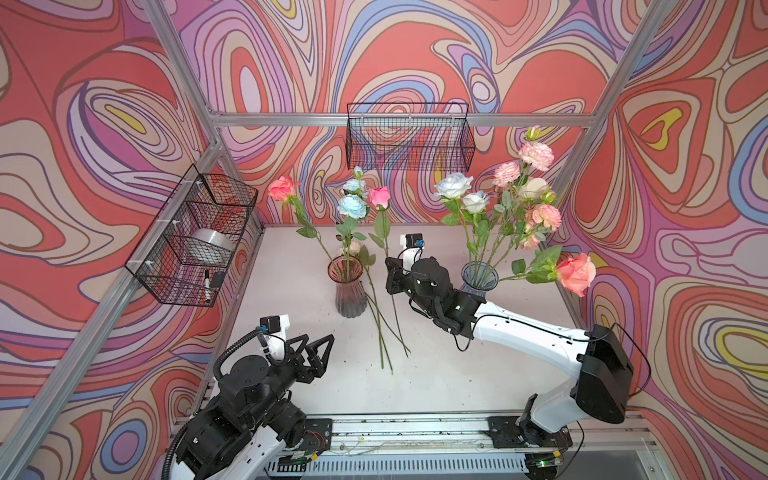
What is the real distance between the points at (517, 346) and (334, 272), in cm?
51.5
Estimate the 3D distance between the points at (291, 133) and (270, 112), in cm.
8.5
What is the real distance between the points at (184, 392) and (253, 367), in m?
0.496
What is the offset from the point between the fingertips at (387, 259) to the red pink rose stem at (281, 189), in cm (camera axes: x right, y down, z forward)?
-26.5, -17.8, -3.2
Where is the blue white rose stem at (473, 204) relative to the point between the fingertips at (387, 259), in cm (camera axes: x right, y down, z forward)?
22.0, -14.1, -2.3
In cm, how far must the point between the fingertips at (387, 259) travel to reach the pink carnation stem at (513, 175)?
36.8
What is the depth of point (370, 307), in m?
0.966
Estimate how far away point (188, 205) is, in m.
0.766
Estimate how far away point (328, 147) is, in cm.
101.6
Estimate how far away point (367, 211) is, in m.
0.794
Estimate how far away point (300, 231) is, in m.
0.783
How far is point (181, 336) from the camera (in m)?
0.804
